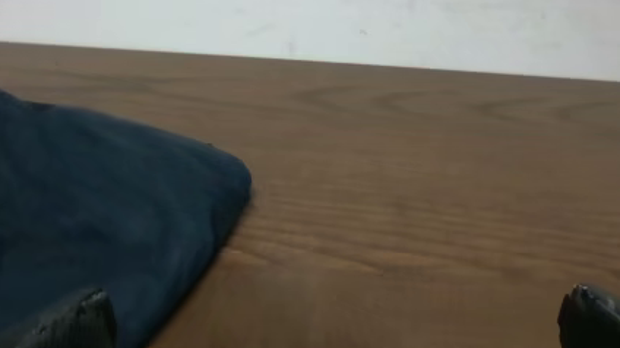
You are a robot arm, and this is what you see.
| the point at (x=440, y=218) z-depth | 14.5 inches |
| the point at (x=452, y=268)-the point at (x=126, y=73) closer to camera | the point at (x=452, y=268) |
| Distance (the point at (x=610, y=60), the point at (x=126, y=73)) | 23.3 inches |
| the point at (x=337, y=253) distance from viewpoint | 13.2 inches |
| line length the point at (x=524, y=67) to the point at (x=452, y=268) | 14.5 inches |
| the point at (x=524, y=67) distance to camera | 22.9 inches |
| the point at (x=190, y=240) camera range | 11.6 inches |
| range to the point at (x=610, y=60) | 22.3 inches |
